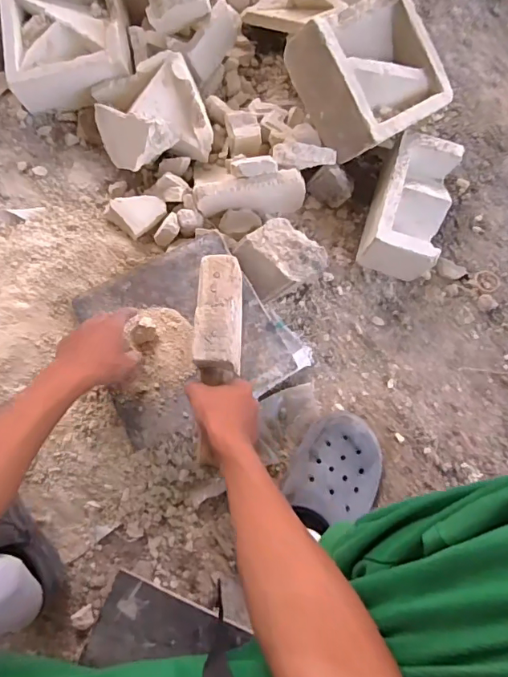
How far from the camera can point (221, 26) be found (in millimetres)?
772

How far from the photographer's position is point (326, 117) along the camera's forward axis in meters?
0.723

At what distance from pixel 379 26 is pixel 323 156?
0.217 meters

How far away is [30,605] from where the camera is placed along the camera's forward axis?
1.760 ft

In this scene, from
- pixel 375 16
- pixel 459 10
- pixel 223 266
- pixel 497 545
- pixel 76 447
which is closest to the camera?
pixel 497 545

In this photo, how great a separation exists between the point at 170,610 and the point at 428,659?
31.2 centimetres

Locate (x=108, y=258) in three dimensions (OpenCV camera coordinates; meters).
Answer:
(-0.225, -0.124, 0.712)

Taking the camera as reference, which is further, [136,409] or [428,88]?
[428,88]

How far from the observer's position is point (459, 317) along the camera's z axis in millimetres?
764

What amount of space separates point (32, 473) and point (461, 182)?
813mm

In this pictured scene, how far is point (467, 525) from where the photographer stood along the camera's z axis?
13.29 inches

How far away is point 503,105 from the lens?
850mm

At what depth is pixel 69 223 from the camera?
0.728 metres

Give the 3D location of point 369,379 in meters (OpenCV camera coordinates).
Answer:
(0.175, 0.062, 0.738)

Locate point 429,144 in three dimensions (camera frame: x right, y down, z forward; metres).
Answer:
(0.268, -0.299, 0.729)

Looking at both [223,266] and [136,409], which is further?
[136,409]

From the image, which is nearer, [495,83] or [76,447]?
[76,447]

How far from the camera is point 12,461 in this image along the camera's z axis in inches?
14.58

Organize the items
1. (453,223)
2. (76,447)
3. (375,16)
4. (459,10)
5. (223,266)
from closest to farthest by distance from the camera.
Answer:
(223,266), (76,447), (375,16), (453,223), (459,10)

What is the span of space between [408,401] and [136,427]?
0.399 m

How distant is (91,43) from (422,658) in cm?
89.0

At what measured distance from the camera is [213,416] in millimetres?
515

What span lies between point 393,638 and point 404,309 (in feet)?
1.694
